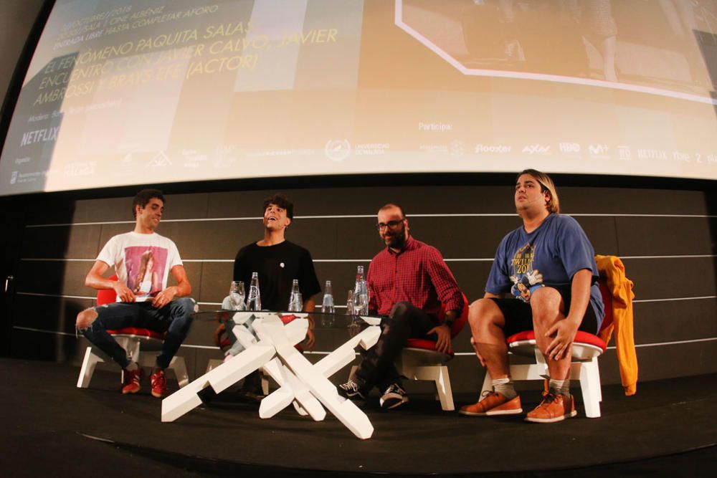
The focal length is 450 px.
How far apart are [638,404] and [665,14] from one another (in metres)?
2.89

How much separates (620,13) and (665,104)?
0.75m

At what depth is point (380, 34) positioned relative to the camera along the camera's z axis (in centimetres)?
319

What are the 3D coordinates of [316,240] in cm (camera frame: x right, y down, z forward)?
(-30, 1, 325)

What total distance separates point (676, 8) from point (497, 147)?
1.92m

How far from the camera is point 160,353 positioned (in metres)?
2.34

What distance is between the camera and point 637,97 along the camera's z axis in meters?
3.11

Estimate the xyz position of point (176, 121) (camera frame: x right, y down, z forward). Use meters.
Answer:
(-1.33, -0.86, 3.29)

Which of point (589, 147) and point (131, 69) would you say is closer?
point (589, 147)

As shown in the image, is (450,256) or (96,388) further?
(450,256)

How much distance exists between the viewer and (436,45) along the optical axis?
3.14 metres

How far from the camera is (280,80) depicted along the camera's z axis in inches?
126

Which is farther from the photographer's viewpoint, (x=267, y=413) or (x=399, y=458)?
(x=267, y=413)

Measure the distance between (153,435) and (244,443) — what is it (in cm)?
32

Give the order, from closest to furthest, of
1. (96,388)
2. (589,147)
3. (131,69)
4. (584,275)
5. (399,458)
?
(399,458) → (584,275) → (96,388) → (589,147) → (131,69)

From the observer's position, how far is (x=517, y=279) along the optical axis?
6.45ft

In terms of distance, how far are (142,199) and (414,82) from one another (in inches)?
74.0

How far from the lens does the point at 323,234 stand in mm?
3244

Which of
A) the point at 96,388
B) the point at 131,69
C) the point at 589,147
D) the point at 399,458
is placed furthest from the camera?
the point at 131,69

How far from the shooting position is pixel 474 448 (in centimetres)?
134

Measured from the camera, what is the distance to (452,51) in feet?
10.3

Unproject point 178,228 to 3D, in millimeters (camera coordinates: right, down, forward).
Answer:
(-1374, -77, 3457)

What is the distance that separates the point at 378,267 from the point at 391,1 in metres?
2.06
